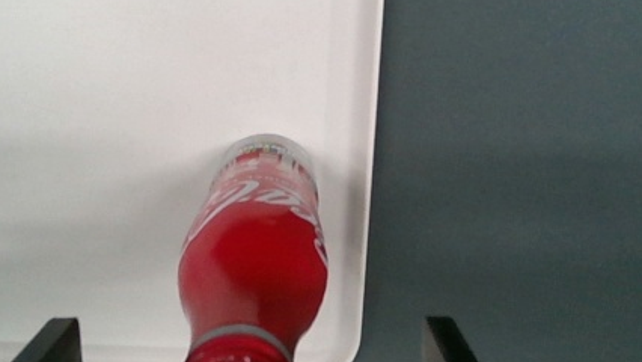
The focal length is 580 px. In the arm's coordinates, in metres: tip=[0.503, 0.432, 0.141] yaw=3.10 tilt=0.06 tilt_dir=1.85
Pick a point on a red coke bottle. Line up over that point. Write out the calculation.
Red coke bottle: at (253, 255)
Going straight down, the gripper lands at: (246, 328)
Error right in the image: about 0.002 m
Error up in the image: about 0.011 m
Image right, in the arm's axes = (cos(yaw), sin(yaw)) = (cos(3.10), sin(3.10)) = (-0.999, 0.042)
Image up, in the arm's axes = (-sin(yaw), cos(yaw)) = (-0.042, -0.999)
Move = error right * image right + error up * image up = 0.002 * (-0.999, 0.042) + 0.011 * (-0.042, -0.999) = (-0.002, -0.011) m
Goal = tip + move = (0.503, 0.432) + (-0.002, -0.011) = (0.501, 0.421) m
Length of the move = sqrt((-0.002)^2 + (-0.011)^2) = 0.011 m
Lined up before moving (within 0.02 m)? 0.011 < 0.02, so yes
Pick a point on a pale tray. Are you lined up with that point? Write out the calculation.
Pale tray: at (21, 68)
Going straight down, the gripper lands at: (246, 328)
Error right in the image: about -0.119 m
Error up in the image: about 0.058 m
Image right, in the arm's axes = (cos(yaw), sin(yaw)) = (cos(3.10), sin(3.10)) = (-0.999, 0.042)
Image up, in the arm's axes = (-sin(yaw), cos(yaw)) = (-0.042, -0.999)
Move = error right * image right + error up * image up = -0.119 * (-0.999, 0.042) + 0.058 * (-0.042, -0.999) = (0.116, -0.063) m
Goal = tip + move = (0.503, 0.432) + (0.116, -0.063) = (0.619, 0.369) m
Length of the move = sqrt(0.116^2 + (-0.063)^2) = 0.132 m
Lined up (within 0.02 m)? 0.132 >= 0.02, so no
